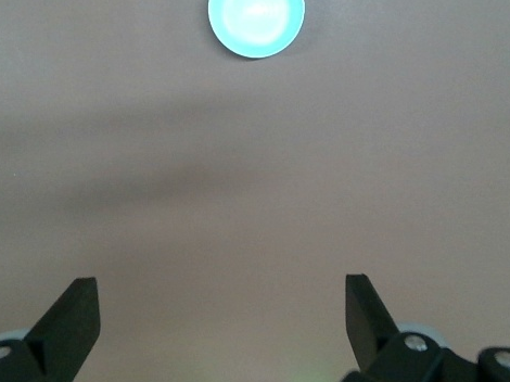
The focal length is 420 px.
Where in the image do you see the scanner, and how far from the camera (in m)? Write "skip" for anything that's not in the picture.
skip
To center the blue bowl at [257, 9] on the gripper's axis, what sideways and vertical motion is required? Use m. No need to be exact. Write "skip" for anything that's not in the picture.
0.02 m to the right, then 0.17 m up.
